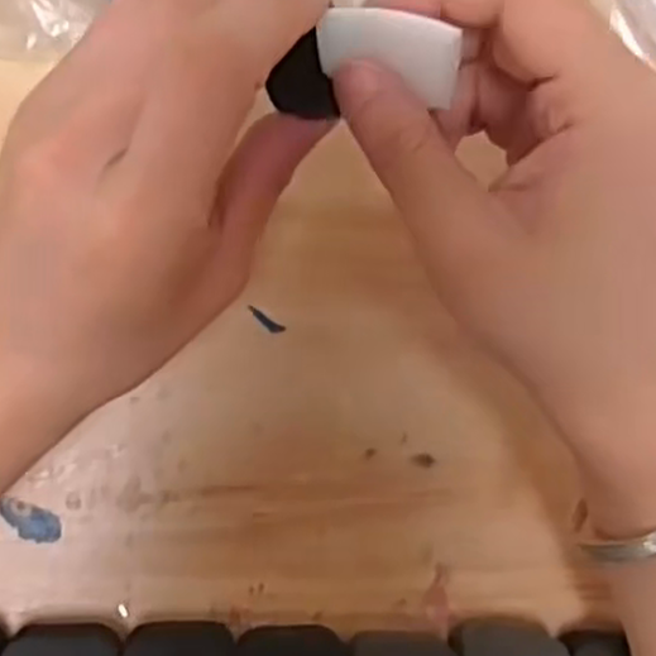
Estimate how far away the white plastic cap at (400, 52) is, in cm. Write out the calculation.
Opposite edges: (315, 29), (459, 73)
Real span ≈ 3.8 cm
Span in the image = √((459 − 315)² + (73 − 29)²) = 151 px
Focal length ≈ 930 px
Distance = focal length × real span ÷ span in the image = 930 × 3.8 ÷ 151 = 23.4 cm
